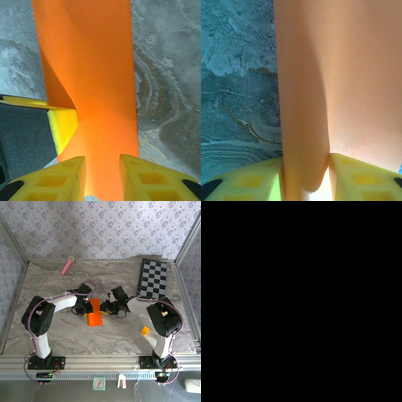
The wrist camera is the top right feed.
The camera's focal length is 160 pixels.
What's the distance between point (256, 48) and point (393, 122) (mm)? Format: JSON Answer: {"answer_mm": 88}
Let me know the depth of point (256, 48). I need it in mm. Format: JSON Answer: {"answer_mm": 63}
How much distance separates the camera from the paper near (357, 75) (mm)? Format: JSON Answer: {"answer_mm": 77}
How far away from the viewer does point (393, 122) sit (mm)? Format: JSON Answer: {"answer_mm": 98}
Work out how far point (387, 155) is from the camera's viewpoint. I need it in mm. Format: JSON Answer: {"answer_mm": 110}
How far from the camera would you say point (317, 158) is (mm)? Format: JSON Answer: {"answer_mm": 83}
